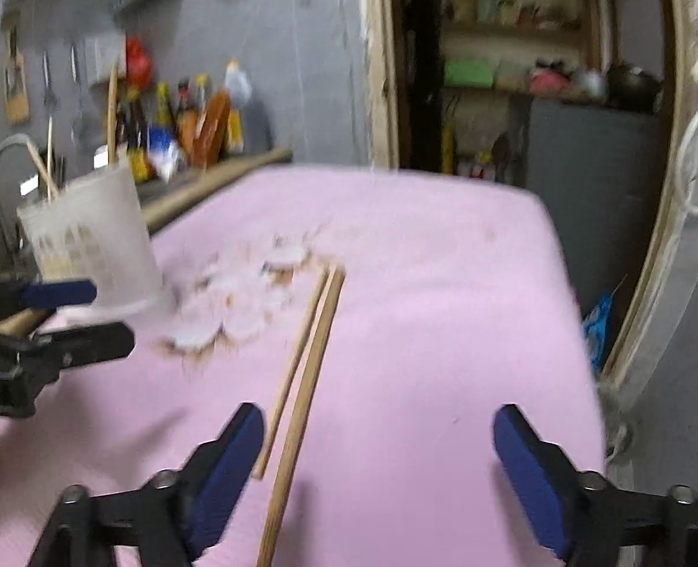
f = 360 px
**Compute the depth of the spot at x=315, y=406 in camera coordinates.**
About 17.6 centimeters

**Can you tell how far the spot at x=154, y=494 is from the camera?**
About 6.2 centimeters

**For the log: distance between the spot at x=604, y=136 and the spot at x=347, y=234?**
About 98.1 centimeters

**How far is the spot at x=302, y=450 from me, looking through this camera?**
About 15.4 centimeters

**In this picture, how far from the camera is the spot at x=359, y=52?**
About 66.4 centimeters

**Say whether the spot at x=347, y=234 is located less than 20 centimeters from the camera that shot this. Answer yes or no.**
No

